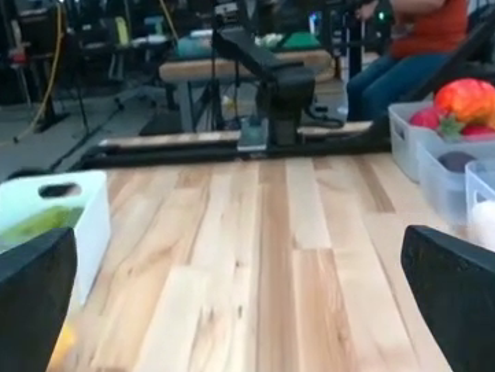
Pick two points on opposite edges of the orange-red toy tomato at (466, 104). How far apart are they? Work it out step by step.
Actual size: about 6.4 cm
Opposite edges: (462, 123), (473, 79)
Apparent size = sqrt((473 - 462)^2 + (123 - 79)^2) = 45 px
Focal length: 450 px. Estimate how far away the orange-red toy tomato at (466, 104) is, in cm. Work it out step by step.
Distance from the camera = focal length * actual size / apparent size = 450 * 6.4 / 45 = 64.0 cm
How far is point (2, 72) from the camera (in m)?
4.422
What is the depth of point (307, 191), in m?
0.637
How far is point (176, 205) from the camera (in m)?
0.646
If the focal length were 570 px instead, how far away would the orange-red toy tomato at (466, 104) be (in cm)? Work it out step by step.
Distance from the camera = focal length * actual size / apparent size = 570 * 6.4 / 45 = 81.1 cm
